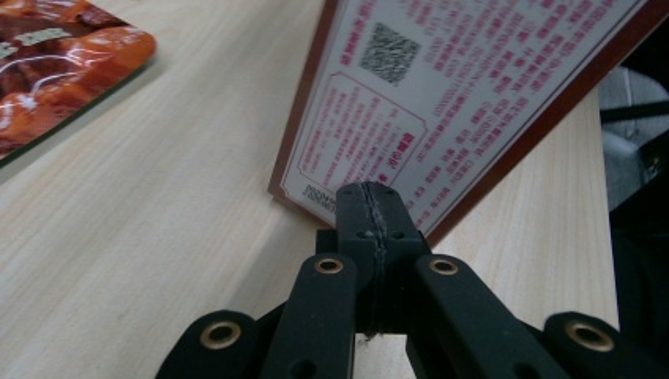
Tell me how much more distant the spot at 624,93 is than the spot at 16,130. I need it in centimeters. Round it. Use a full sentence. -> The distance from the camera to the spot at 624,93 exceeds that to the spot at 16,130 by 134cm.
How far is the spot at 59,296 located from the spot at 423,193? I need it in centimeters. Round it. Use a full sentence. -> In the real scene, the spot at 59,296 and the spot at 423,193 are separated by 11cm, point to point.
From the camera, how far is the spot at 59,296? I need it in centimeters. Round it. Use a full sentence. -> Looking through the camera, the spot at 59,296 is about 10cm away.
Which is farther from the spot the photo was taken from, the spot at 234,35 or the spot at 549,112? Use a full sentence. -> From the camera's viewpoint, the farther of the spot at 234,35 and the spot at 549,112 is the spot at 234,35.
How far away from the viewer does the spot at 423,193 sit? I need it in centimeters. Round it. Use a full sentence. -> Measured from the camera, the spot at 423,193 is 9cm away.
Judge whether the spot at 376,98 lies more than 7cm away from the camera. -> Yes
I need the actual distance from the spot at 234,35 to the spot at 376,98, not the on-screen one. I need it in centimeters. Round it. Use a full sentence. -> The vector from the spot at 234,35 to the spot at 376,98 has a length of 12cm.
